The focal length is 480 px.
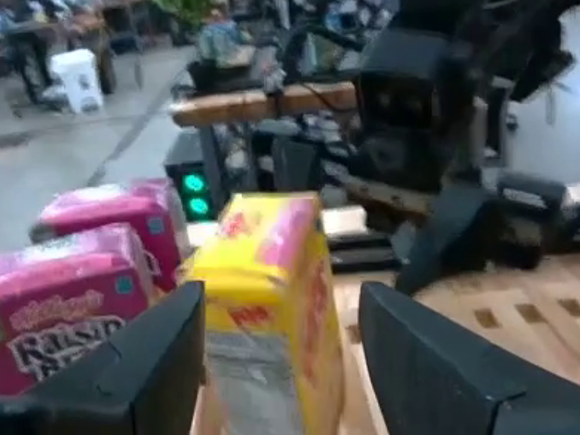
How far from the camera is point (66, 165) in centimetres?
372.6

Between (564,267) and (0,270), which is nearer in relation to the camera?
(0,270)

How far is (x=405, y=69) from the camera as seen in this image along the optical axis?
0.26 meters

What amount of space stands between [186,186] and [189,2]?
0.78 meters

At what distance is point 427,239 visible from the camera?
0.795ft

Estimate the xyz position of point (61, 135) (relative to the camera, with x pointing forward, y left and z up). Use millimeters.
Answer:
(4452, 2208, 788)

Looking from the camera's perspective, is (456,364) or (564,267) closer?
(456,364)

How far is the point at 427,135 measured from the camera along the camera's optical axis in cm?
28.1

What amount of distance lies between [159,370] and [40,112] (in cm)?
588.2

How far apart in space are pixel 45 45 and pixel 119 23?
96.7cm

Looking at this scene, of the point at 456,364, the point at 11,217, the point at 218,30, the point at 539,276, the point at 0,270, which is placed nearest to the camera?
the point at 456,364

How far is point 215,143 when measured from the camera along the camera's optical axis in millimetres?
1696

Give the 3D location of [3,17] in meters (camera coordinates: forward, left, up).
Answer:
(5.023, 3.168, 2.220)

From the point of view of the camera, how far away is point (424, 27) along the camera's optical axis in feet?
0.95

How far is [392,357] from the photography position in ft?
0.30

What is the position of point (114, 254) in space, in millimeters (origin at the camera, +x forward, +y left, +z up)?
(191, 72, -15)

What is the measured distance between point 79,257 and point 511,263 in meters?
0.23

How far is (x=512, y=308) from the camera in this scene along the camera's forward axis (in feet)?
1.06

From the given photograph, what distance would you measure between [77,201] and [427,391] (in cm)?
21.1

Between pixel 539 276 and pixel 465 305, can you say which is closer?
pixel 465 305

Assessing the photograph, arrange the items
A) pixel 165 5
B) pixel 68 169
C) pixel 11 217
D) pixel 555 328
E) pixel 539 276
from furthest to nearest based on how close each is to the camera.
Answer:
1. pixel 68 169
2. pixel 11 217
3. pixel 165 5
4. pixel 539 276
5. pixel 555 328

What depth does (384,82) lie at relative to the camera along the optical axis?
0.867 feet

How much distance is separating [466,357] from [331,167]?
23.4cm
